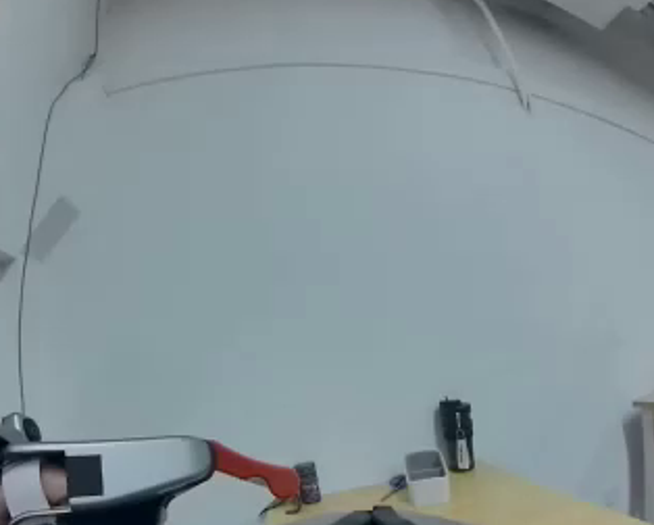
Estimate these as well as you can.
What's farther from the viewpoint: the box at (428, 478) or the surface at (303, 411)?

the surface at (303, 411)

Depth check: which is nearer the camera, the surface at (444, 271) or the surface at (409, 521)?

the surface at (409, 521)

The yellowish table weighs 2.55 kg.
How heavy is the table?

The table weighs 2.55 kg.

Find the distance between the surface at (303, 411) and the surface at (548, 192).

119.4cm

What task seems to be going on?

The task isn't clear, but a silver and red device is being held or positioned near a table with small items on it.

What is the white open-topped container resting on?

The white open-topped container is on the yellowish tabletop.

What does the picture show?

A wrist or gripper camera view of a pale wall, with a yellowish tabletop holding a few small items and a silver and red device at the lower left.

